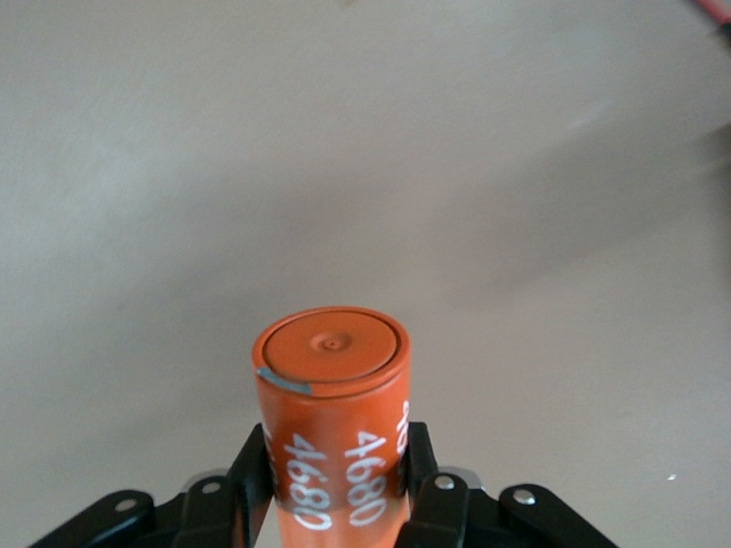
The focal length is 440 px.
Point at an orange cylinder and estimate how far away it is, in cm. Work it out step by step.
Pixel: (331, 365)
Endpoints: (264, 427), (407, 427)
Span in pixels = 407 - 264 = 143 px
Actual span ~ 4.0 cm
Depth = focal length * actual span / span in pixels = 440 * 4.0 / 143 = 12.3 cm
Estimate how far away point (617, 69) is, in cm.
24.2
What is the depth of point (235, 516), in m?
0.103
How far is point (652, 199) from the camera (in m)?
0.271
